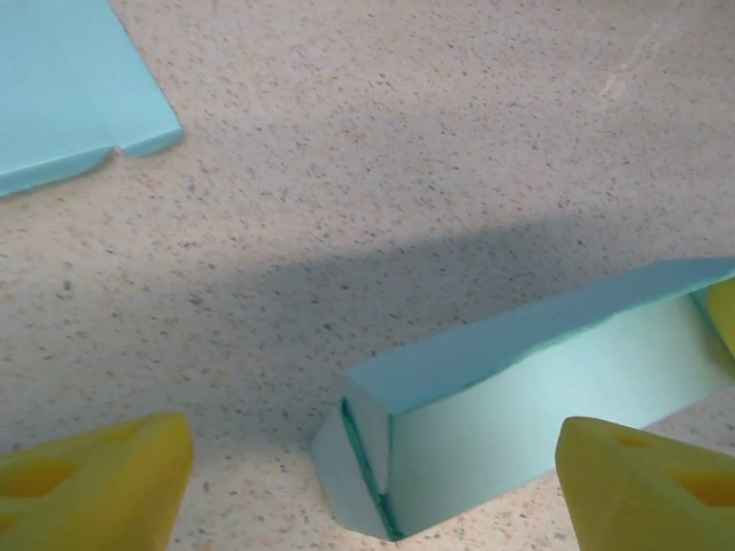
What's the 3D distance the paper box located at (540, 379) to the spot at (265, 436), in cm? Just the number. 13.5
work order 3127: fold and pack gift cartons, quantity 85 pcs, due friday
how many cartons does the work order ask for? it asks for 85 pcs.
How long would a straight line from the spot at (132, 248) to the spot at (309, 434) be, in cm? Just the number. 13.9
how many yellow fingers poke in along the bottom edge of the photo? there are two.
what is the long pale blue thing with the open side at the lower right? it's an open box that looks like it's made of card or paper.
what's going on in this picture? a long, open light blue box lies on a speckled surface between yellow gripper fingers, with another flat light blue piece in the top left corner.
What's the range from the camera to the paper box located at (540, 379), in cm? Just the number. 15.0
